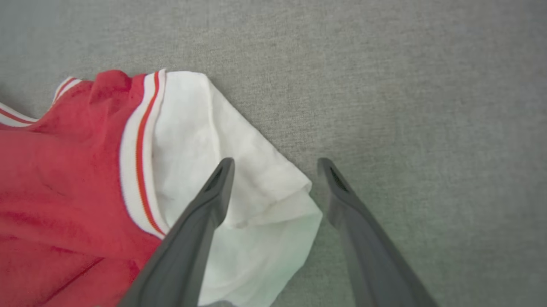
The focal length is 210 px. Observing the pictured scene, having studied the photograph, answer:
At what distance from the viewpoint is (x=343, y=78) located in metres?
0.123

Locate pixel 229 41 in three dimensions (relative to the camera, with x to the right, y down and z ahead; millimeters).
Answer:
(-29, -73, 138)

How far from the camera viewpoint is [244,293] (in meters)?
0.112

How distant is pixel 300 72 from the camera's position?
12.8 centimetres

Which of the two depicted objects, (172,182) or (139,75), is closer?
(172,182)

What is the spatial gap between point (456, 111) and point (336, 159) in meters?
0.071

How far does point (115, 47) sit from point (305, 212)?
18.6cm

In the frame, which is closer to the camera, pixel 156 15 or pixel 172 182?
pixel 172 182

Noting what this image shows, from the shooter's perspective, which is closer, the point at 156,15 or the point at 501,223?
the point at 501,223

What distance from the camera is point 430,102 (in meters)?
0.115

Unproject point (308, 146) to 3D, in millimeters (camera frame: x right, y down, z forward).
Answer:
(21, -3, 123)

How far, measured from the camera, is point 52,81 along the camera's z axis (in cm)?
16.6

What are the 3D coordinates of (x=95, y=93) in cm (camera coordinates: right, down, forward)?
(-11.7, -3.8, 13.3)

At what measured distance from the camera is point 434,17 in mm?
120

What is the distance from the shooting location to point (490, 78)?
0.111 metres

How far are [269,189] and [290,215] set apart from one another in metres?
0.019

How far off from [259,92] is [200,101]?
0.037m

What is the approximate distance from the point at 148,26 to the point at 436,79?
199 mm

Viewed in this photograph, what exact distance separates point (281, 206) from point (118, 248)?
98 millimetres

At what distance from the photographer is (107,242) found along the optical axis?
117 millimetres

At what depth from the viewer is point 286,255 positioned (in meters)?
0.116
